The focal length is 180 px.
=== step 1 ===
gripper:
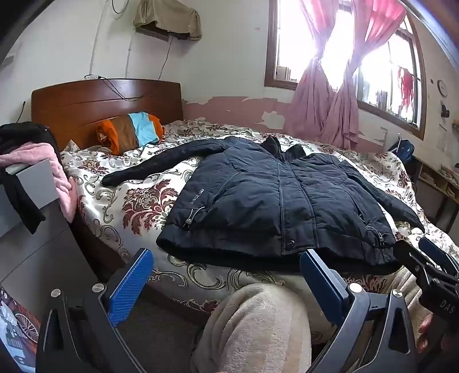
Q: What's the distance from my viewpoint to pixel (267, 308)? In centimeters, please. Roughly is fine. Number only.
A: 17
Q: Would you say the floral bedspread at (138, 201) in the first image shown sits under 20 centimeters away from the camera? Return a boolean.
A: False
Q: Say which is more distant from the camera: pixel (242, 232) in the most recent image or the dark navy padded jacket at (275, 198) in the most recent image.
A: dark navy padded jacket at (275, 198) in the most recent image
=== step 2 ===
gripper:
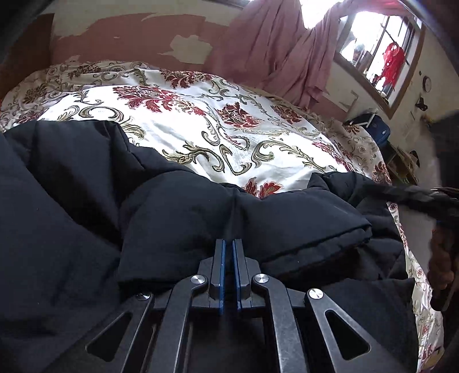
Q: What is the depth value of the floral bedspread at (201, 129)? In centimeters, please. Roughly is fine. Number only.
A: 27
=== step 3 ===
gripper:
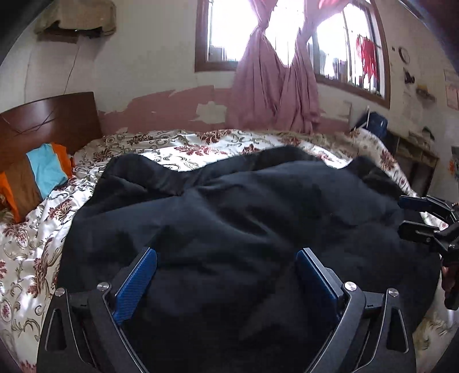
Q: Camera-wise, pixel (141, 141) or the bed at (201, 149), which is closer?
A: bed at (201, 149)
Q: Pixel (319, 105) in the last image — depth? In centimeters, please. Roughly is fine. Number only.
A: 105
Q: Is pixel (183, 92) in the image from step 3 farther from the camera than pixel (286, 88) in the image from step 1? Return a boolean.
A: False
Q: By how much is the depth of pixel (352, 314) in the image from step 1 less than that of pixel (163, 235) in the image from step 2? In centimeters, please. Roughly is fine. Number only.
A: 5
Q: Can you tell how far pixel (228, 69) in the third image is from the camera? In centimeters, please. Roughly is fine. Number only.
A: 99
